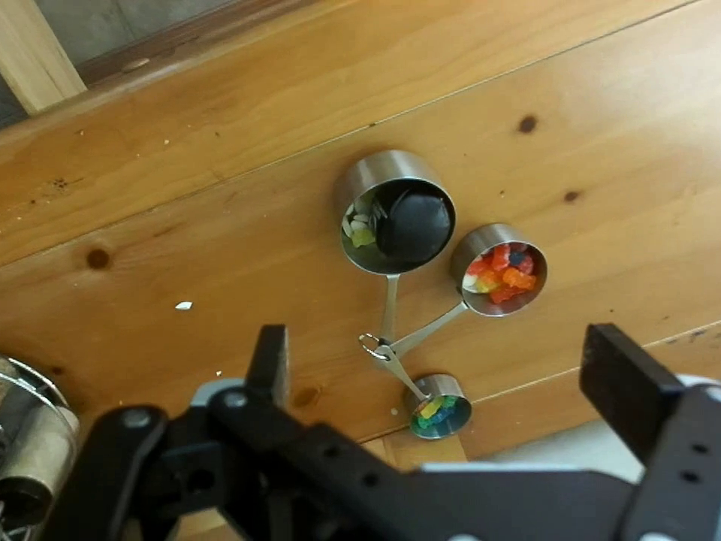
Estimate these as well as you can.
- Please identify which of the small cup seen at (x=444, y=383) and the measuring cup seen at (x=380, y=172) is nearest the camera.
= measuring cup
